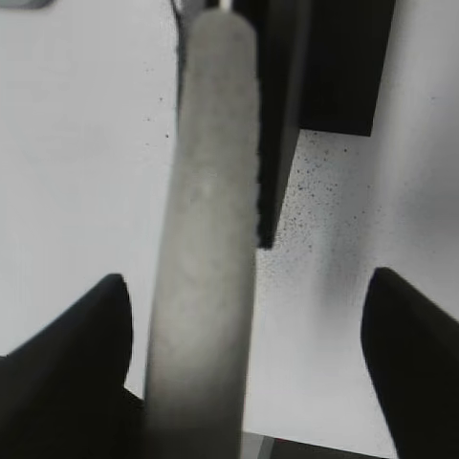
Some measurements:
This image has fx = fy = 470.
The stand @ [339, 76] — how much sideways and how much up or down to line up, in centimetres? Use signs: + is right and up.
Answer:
3.9, 4.4
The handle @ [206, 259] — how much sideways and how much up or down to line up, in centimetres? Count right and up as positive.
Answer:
-0.7, 3.7
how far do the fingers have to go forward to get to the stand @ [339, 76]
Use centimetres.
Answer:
9.4
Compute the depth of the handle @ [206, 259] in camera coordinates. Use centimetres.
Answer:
7.2
